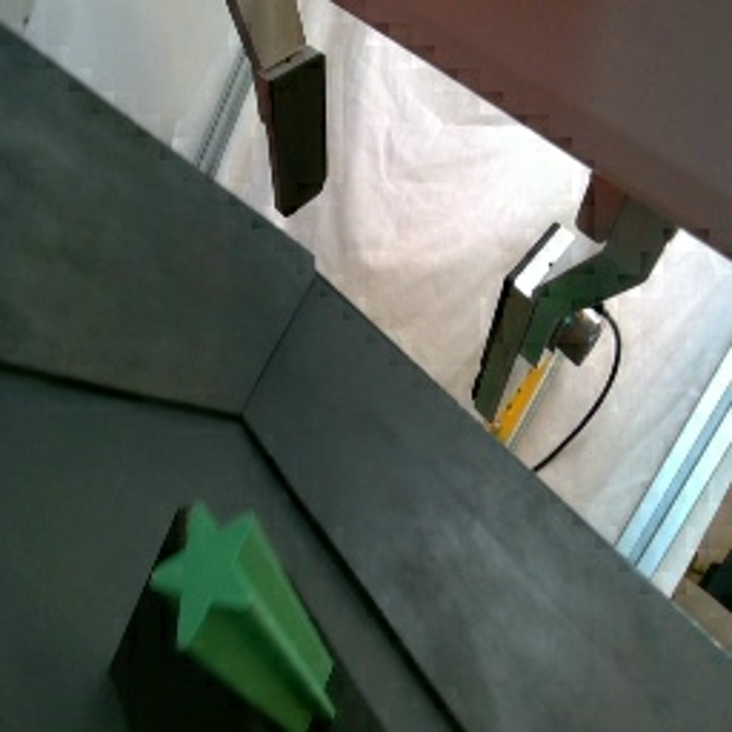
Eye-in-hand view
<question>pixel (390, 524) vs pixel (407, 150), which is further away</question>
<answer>pixel (407, 150)</answer>
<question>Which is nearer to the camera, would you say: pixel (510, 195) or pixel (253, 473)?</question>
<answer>pixel (253, 473)</answer>
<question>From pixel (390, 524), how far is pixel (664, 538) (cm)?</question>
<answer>28.2 cm</answer>
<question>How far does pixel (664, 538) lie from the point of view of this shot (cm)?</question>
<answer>45.2 cm</answer>
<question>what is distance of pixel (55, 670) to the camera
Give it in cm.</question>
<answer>20.5 cm</answer>
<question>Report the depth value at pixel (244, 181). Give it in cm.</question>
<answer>90.2 cm</answer>
